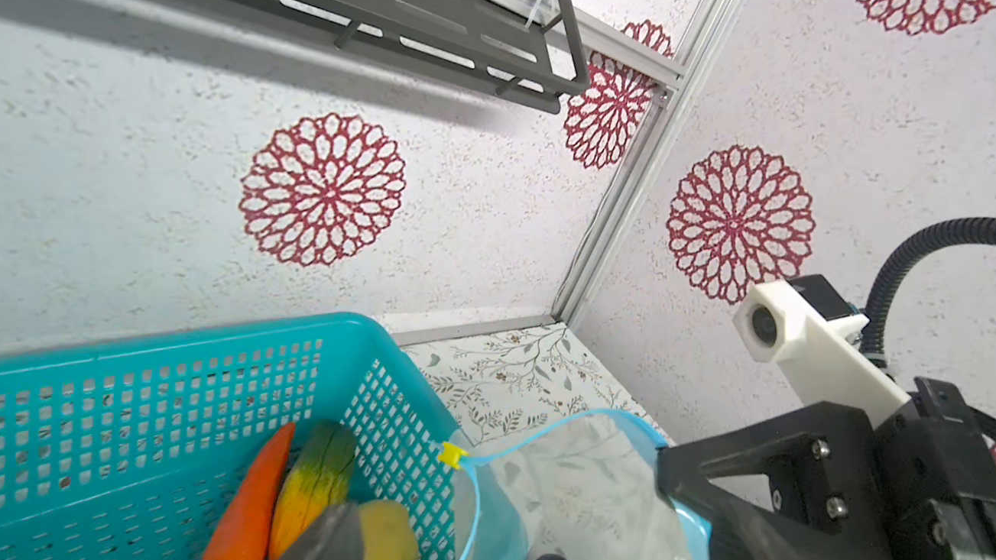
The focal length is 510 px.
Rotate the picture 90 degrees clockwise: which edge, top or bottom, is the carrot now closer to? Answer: top
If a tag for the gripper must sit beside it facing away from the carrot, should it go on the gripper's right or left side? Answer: right
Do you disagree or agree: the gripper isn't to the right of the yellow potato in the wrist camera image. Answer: disagree
